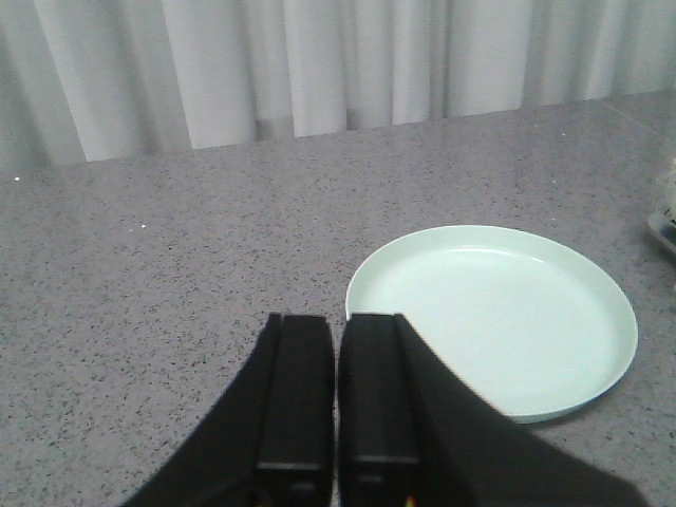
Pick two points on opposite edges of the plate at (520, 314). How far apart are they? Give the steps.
Real size ≈ 18.3 cm
Edge pixels: (394, 240), (616, 381)
Size in pixels = √((616 − 394)² + (381 − 240)²) = 263 px
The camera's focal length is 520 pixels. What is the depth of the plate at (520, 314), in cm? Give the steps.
Distance from the camera = focal length × real size / size in pixels = 520 × 18.3 / 263 = 36.2 cm
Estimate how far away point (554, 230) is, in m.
0.445
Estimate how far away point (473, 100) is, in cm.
68.7
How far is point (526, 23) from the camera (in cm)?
62.7
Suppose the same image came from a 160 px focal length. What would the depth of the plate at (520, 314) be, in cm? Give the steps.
Distance from the camera = focal length × real size / size in pixels = 160 × 18.3 / 263 = 11.1 cm
